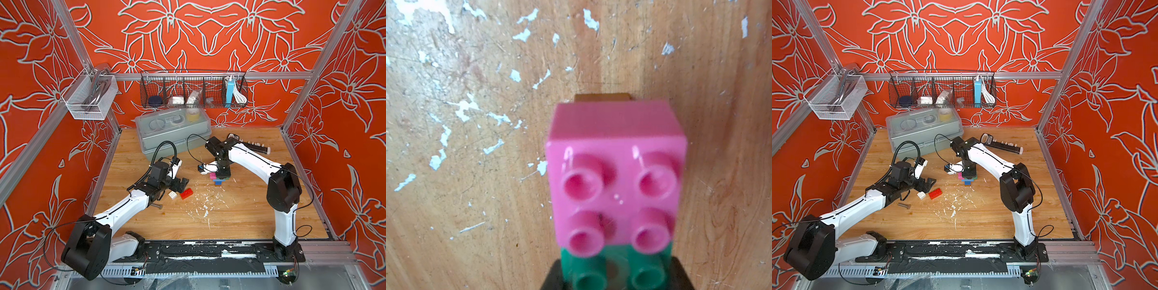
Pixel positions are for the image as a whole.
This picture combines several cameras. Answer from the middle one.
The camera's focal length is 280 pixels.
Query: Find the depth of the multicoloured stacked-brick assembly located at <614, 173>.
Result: around 64 mm
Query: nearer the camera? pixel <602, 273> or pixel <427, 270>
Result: pixel <602, 273>
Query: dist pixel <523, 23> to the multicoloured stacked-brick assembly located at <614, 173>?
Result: around 105 mm
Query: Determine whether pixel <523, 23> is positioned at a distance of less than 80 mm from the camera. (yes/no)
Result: no
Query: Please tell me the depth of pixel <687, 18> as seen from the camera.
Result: around 133 mm
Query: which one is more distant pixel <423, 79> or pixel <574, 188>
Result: pixel <423, 79>
